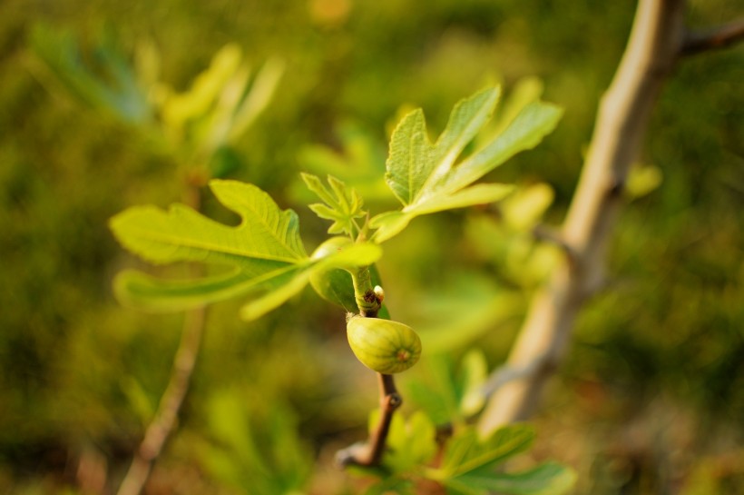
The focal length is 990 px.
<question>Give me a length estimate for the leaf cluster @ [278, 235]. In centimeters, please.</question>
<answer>15 centimetres</answer>
